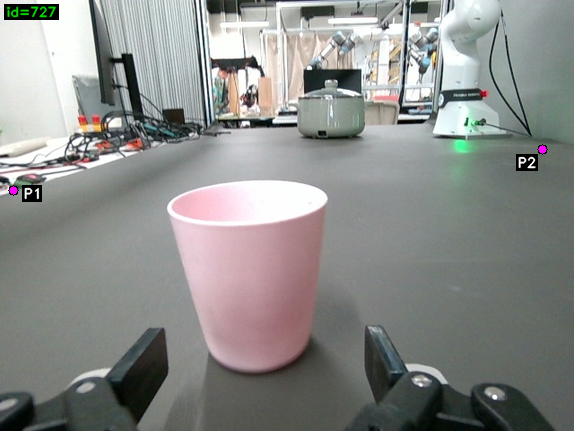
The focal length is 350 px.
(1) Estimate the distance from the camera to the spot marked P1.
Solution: 23.6 inches.
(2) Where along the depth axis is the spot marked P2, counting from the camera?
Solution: 32.5 inches.
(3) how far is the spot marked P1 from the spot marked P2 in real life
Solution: 44.0 inches.
